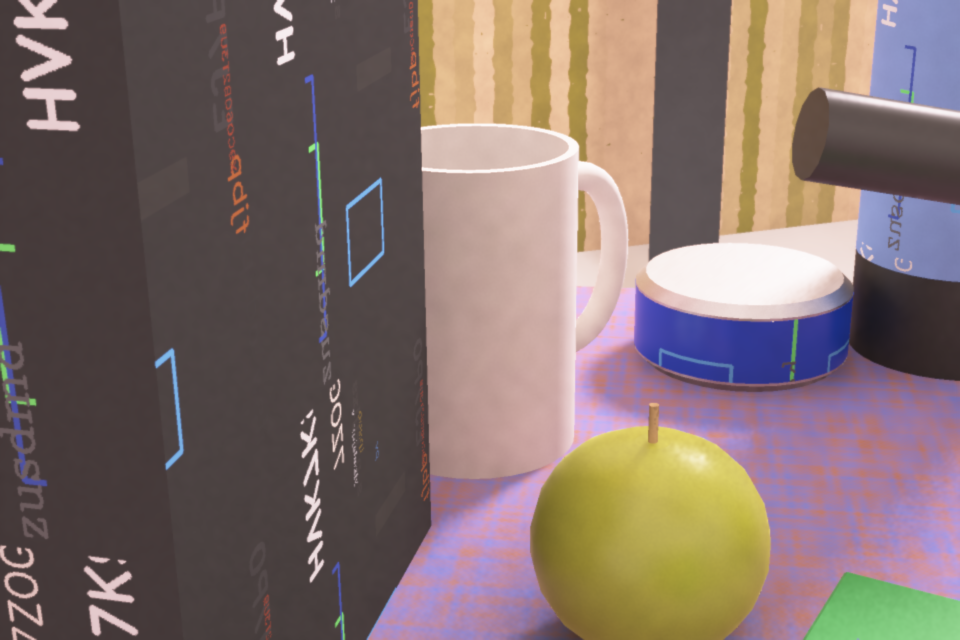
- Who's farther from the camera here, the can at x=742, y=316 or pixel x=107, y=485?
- The can at x=742, y=316.
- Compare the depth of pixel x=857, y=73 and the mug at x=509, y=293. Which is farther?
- Pixel x=857, y=73.
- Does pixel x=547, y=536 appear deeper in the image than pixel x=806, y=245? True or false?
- False.
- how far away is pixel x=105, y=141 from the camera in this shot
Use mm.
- 216 mm.
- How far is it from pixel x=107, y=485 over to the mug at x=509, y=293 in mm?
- 207 mm.
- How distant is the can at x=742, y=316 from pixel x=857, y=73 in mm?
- 3307 mm.
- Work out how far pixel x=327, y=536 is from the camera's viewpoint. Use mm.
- 322 mm.
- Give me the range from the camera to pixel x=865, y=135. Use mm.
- 310 mm.
